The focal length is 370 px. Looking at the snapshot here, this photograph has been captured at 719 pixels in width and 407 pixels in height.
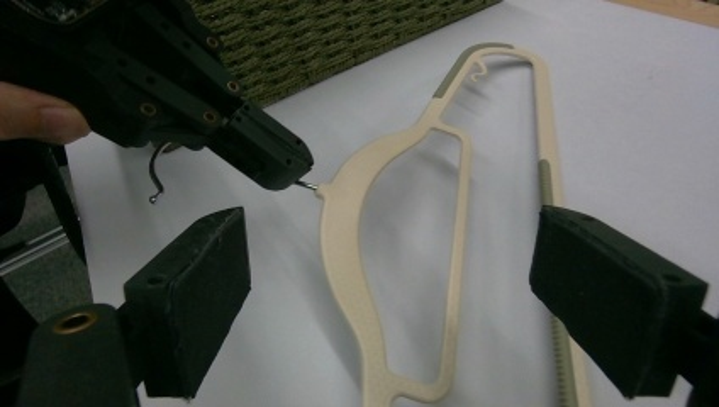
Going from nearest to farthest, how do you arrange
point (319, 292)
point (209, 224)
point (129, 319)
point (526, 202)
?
point (129, 319)
point (209, 224)
point (319, 292)
point (526, 202)

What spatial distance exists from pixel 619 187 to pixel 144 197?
30.7 centimetres

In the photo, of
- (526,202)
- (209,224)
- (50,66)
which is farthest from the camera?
(526,202)

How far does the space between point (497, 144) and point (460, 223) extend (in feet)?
0.241

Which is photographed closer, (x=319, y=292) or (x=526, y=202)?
(x=319, y=292)

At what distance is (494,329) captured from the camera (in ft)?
0.555

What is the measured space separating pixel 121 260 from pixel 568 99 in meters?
0.325

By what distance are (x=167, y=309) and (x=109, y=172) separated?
276 millimetres

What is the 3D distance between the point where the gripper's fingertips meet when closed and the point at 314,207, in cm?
12.6

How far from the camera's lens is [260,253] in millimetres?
215

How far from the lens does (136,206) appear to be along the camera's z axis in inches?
10.03

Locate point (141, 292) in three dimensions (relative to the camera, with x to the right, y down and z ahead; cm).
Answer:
(-3.8, 1.5, 6.3)

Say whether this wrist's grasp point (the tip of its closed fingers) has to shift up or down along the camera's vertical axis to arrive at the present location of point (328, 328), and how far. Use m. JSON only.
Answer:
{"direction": "down", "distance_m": 0.054}

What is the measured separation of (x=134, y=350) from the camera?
0.214 feet

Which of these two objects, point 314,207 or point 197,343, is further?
point 314,207

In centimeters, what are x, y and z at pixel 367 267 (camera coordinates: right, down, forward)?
(0.5, 3.4, 20.0)

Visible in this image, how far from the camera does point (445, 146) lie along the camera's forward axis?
0.253m

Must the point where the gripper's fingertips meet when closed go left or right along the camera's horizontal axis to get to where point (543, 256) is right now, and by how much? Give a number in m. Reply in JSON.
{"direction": "right", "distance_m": 0.039}

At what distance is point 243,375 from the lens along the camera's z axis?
0.170 metres

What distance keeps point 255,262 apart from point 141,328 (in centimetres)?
14.8

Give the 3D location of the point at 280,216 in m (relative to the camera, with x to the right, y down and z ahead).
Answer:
(-0.049, 0.008, 0.232)

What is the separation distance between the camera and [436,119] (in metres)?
0.257

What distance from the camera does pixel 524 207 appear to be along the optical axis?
212 mm

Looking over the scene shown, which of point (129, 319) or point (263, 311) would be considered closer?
point (129, 319)

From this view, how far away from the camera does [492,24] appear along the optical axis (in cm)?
36.0

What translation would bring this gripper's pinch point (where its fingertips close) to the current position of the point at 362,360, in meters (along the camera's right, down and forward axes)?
(-0.007, 0.064, 0.053)
